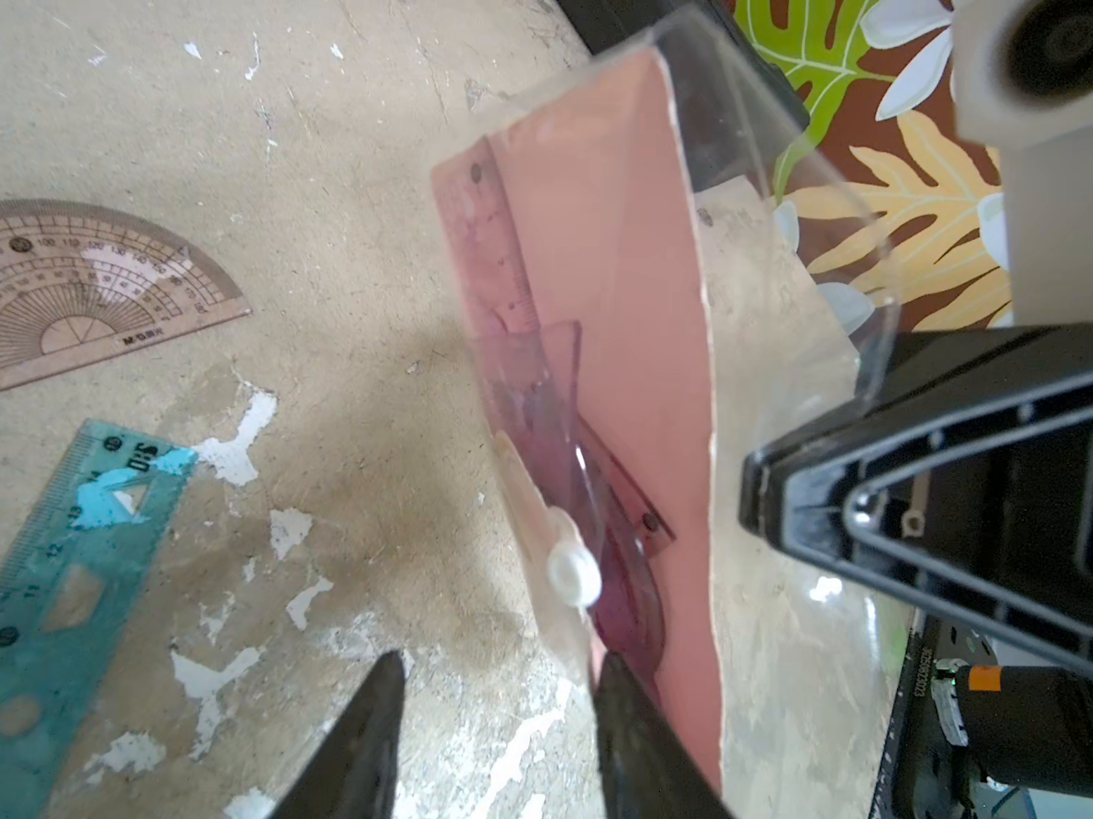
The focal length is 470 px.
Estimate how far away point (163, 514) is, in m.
0.142
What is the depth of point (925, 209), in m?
0.466
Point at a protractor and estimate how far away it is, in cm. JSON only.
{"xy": [15, 290], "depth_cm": 14.2}
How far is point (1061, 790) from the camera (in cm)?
26.8
